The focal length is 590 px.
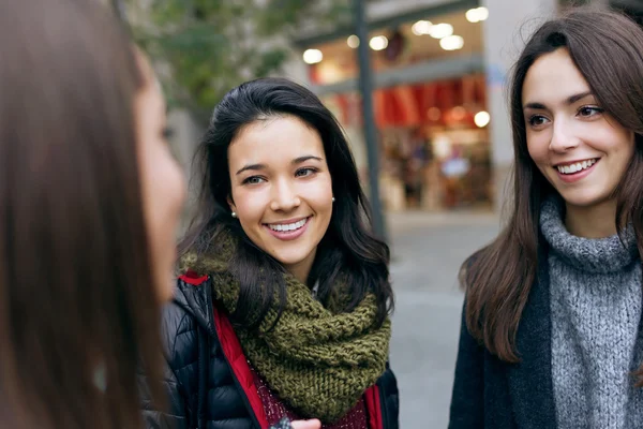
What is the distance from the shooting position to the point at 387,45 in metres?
10.6

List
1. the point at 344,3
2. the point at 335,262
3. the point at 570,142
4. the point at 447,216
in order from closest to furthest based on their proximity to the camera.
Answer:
the point at 570,142, the point at 335,262, the point at 344,3, the point at 447,216

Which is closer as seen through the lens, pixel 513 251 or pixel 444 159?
pixel 513 251

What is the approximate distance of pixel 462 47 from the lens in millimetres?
10773

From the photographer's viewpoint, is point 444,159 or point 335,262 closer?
point 335,262

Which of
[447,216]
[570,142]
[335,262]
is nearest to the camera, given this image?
[570,142]

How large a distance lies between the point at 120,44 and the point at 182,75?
6851 mm

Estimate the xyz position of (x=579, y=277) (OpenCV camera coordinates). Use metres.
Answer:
(0.78, 0.19, 1.80)

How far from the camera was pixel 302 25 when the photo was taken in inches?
325

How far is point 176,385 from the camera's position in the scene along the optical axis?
151cm

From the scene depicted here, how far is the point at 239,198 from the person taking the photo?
69.2 inches

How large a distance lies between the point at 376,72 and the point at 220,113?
34.7 ft

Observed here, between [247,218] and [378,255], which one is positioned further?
[378,255]

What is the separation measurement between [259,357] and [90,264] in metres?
1.02

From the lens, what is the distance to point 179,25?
24.4ft

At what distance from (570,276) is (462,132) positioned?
1084cm

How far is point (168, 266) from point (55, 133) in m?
0.28

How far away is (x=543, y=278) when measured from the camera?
190 cm

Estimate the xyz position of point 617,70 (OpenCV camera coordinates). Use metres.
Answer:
(0.83, -0.40, 1.67)

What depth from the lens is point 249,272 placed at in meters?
1.73

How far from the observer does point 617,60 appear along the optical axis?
1676mm

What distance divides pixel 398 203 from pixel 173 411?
1226cm

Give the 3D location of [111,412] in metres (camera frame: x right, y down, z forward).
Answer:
(-0.29, 0.27, 0.81)
